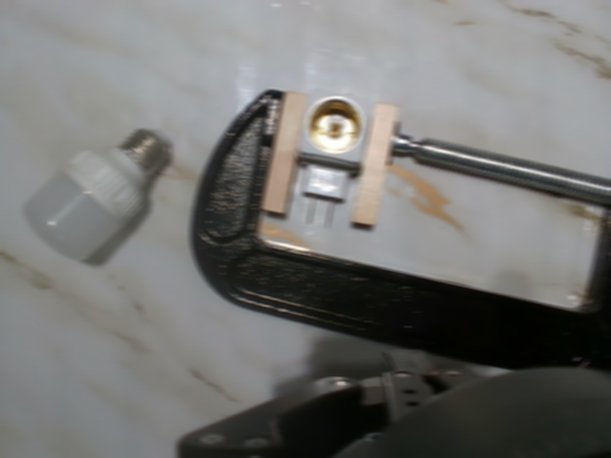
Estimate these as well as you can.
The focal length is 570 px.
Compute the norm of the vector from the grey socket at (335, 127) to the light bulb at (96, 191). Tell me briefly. Close to 14.6 centimeters.
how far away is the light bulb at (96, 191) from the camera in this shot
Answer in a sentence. It's roughly 33.2 centimeters from the lens.
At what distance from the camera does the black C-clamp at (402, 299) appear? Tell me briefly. Looks like 36.3 centimeters.
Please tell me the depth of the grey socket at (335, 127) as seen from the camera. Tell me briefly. 35.2 centimeters.
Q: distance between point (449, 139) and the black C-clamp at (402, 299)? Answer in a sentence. My estimate is 10.9 centimeters.
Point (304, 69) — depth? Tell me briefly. Around 37.7 centimeters.
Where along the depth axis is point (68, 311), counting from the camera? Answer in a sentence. I'd say 37.9 centimeters.
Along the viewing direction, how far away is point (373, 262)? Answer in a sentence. I'd estimate 37.6 centimeters.
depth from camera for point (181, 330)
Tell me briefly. About 37.8 centimeters.
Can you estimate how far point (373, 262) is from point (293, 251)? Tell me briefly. Approximately 5.4 centimeters.
